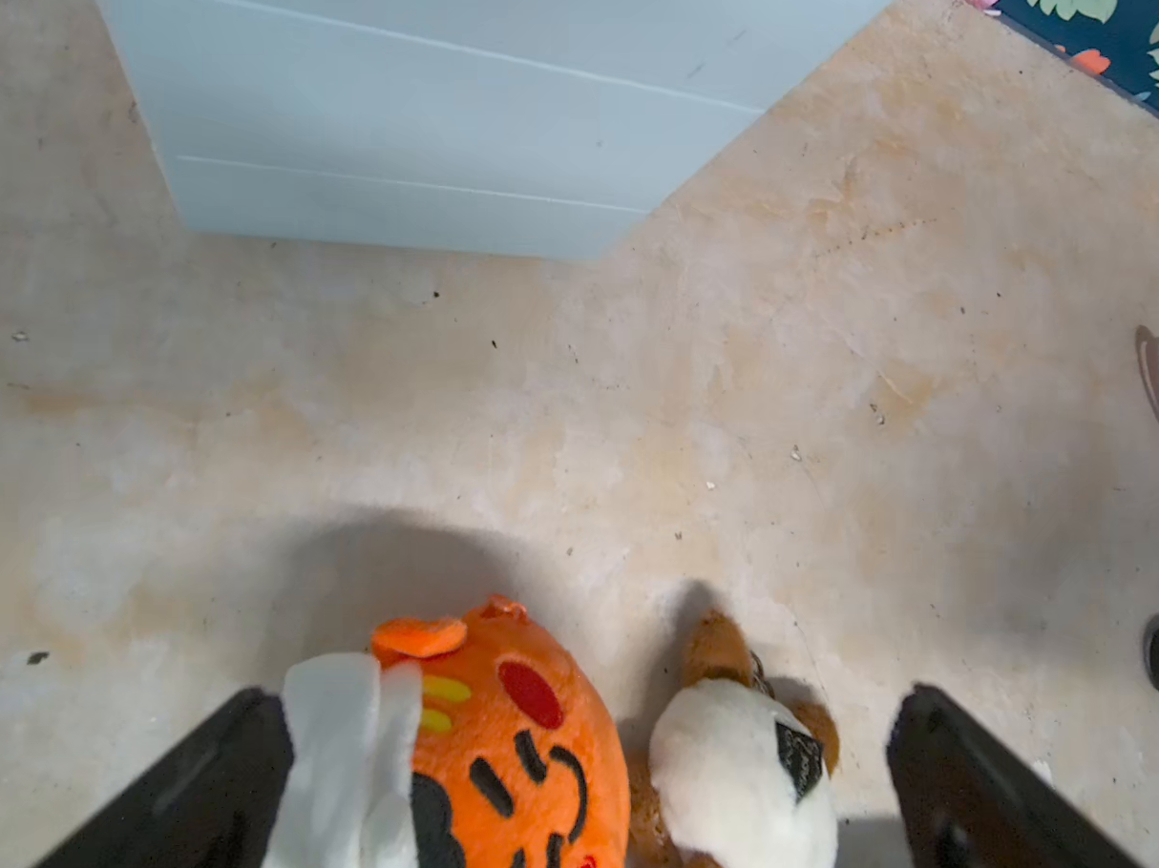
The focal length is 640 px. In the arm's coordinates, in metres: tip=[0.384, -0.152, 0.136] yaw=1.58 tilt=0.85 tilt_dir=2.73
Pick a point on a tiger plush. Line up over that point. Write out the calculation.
Tiger plush: at (507, 761)
Going straight down, the gripper lands at: (464, 649)
Error right in the image ≈ 0.007 m
Error up in the image ≈ -0.022 m
Image right, in the arm's axes = (cos(yaw), sin(yaw)) = (cos(1.58), sin(1.58)) = (-0.009, 1.000)
Image up, in the arm's axes = (-sin(yaw), cos(yaw)) = (-1.000, -0.009)
Move = error right × image right + error up × image up = 0.007 × (-0.009, 1.000) + (-0.022) × (-1.000, -0.009) = (0.022, 0.007) m
Goal = tip + move = (0.384, -0.152) + (0.022, 0.007) = (0.406, -0.145) m
Distance to move = √(0.022² + 0.007²) = 0.023 m
Lined up to begin with (within 0.02 m)? 0.023 ≥ 0.02, so no
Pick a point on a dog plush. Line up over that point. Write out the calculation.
Dog plush: at (748, 780)
Going straight down, the gripper lands at: (464, 649)
Error right in the image ≈ 0.088 m
Error up in the image ≈ -0.040 m
Image right, in the arm's axes = (cos(yaw), sin(yaw)) = (cos(1.58), sin(1.58)) = (-0.009, 1.000)
Image up, in the arm's axes = (-sin(yaw), cos(yaw)) = (-1.000, -0.009)
Move = error right × image right + error up × image up = 0.088 × (-0.009, 1.000) + (-0.040) × (-1.000, -0.009) = (0.039, 0.088) m
Goal = tip + move = (0.384, -0.152) + (0.039, 0.088) = (0.423, -0.064) m
Distance to move = √(0.039² + 0.088²) = 0.096 m
Lined up to begin with (within 0.02 m)? 0.096 ≥ 0.02, so no
